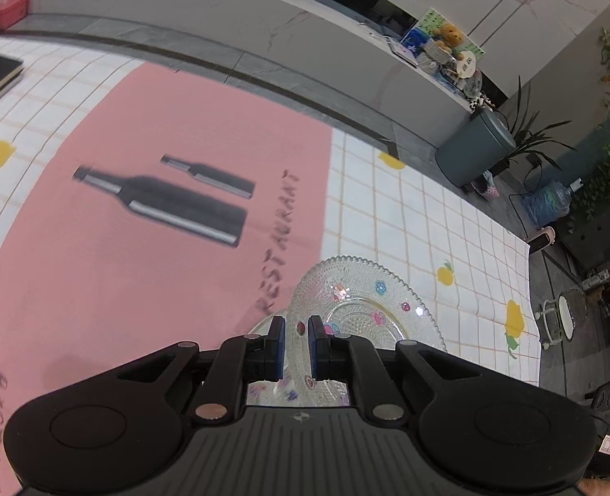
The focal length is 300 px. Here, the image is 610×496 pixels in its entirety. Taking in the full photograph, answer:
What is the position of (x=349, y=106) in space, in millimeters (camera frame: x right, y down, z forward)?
(209, -661, 1295)

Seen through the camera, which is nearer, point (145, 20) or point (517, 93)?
point (145, 20)

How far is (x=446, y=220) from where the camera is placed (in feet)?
1.50

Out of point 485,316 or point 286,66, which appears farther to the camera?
point 286,66

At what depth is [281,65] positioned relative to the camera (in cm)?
121.3

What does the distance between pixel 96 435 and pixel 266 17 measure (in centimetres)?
140.2

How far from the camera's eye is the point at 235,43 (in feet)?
3.63

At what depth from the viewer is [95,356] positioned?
0.573 ft

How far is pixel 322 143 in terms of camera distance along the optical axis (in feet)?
1.30

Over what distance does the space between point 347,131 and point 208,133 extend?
982 mm

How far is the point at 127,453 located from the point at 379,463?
0.157ft

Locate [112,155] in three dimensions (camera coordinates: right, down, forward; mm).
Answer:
(-191, -93, 248)

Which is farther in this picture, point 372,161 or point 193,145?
point 372,161

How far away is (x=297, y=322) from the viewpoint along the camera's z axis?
0.572 ft

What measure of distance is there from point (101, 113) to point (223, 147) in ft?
0.51

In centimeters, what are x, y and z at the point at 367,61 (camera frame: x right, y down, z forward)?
(28.4, -84.1, 115.8)

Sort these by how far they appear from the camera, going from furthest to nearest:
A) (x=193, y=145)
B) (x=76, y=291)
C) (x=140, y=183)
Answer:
(x=193, y=145), (x=140, y=183), (x=76, y=291)

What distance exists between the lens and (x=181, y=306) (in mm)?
225

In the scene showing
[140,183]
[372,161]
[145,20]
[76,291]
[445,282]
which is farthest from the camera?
[145,20]

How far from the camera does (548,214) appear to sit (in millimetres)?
1803

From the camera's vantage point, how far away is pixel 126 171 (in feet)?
0.81

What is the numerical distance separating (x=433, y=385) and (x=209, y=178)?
277 millimetres

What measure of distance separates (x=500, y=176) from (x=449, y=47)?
47.09 inches
